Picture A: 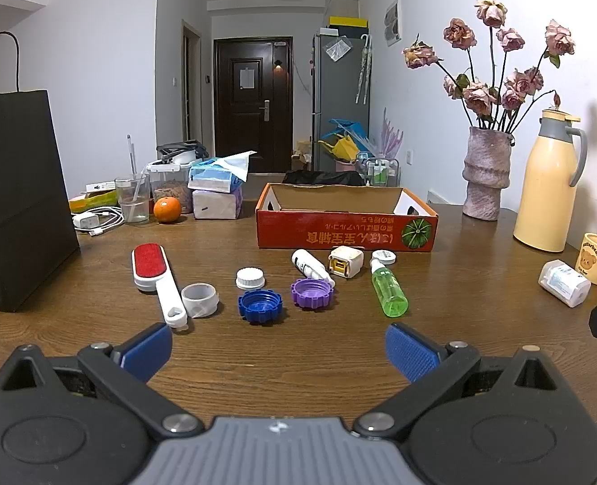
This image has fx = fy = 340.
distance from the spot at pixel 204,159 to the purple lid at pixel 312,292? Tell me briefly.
Approximately 54.0 cm.
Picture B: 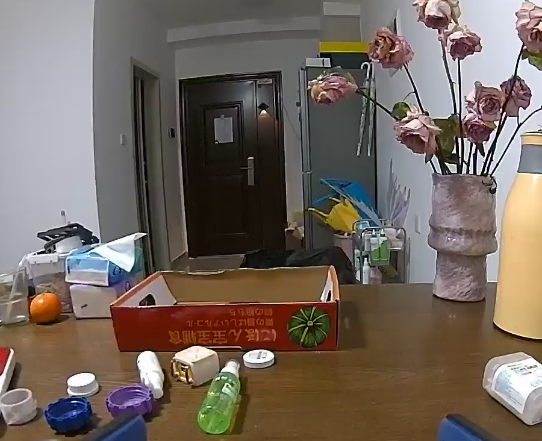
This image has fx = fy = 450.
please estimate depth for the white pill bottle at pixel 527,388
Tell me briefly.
Roughly 36.9 cm from the viewpoint.
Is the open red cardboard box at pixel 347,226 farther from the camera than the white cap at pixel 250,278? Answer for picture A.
yes
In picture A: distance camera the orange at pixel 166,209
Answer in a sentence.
It's about 70.8 cm away.
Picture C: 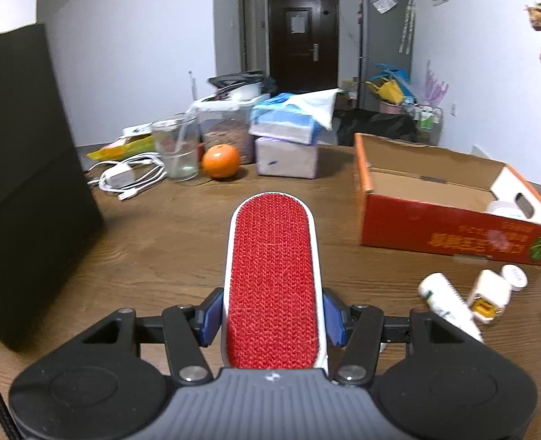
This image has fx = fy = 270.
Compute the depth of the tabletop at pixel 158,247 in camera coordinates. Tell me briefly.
Roughly 31.9 cm.
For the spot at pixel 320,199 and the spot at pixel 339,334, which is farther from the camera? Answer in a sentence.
It would be the spot at pixel 320,199.
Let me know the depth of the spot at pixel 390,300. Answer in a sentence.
It's 24.2 cm away.
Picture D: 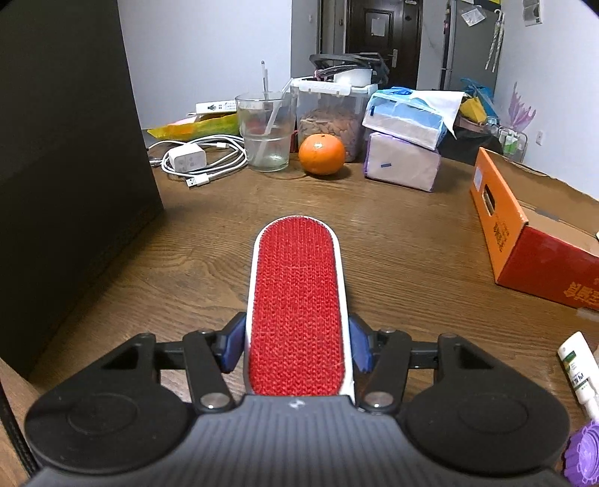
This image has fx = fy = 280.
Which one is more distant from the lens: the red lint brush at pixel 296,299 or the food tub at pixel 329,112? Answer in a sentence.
The food tub is deeper.
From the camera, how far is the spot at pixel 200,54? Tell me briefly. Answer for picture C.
Roughly 225.6 cm from the viewpoint.
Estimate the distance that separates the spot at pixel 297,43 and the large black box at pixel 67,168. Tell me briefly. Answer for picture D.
roughly 275.4 cm
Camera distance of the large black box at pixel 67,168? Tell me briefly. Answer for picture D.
16.8 cm or so.
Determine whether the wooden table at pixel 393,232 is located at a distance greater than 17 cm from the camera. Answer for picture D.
yes
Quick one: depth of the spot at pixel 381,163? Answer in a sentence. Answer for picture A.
The camera is 218.5 cm from the spot at pixel 381,163.
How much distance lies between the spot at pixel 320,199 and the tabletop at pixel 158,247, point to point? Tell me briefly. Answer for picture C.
Looks like 23.8 cm.
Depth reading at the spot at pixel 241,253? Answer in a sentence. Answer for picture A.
It's 58.3 cm away.
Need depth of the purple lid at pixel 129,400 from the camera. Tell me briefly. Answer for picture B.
Around 46.3 cm.
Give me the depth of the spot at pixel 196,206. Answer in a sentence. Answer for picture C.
It's about 39.5 cm away.
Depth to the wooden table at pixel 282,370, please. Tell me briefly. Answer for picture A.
Looks like 32.2 cm.
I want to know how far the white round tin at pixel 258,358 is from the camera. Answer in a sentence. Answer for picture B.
Its depth is about 55.9 cm.
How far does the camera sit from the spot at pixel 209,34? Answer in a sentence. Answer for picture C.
Its depth is about 213.1 cm.
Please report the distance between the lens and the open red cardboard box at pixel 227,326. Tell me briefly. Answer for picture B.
About 60.2 cm from the camera.
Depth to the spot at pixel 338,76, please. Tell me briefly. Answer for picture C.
Depth: 403.2 cm.
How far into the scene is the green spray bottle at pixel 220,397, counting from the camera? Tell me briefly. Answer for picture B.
Estimated at 42.3 cm.
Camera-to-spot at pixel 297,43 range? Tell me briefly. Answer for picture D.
Roughly 215.2 cm.
